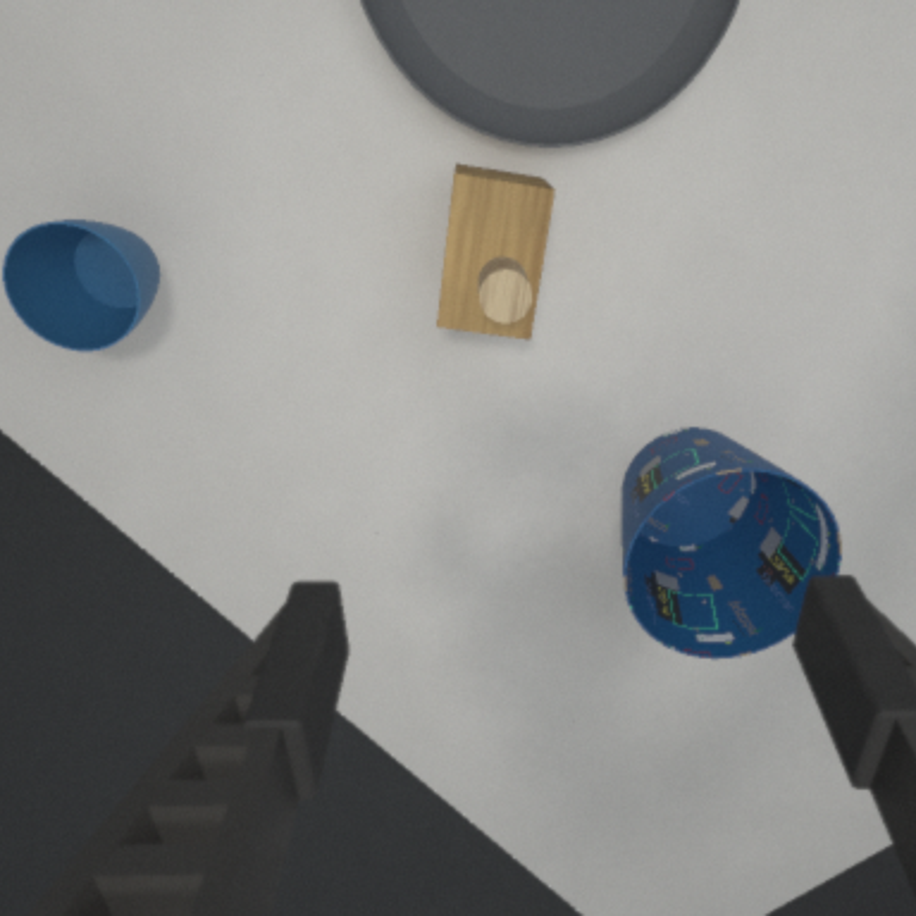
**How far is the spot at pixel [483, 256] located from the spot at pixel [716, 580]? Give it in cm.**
26.1 cm.

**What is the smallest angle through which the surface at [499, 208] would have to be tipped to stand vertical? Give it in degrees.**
90 deg.

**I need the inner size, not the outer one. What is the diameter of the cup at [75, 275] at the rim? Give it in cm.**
6.2 cm.

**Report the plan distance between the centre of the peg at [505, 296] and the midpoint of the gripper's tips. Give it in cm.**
0.4 cm.

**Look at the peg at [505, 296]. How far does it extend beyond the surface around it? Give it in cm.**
3.5 cm.

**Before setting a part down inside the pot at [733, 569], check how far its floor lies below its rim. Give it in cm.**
9.8 cm.

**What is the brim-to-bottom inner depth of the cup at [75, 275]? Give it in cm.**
5.4 cm.

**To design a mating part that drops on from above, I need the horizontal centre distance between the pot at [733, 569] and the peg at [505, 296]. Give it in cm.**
19.7 cm.

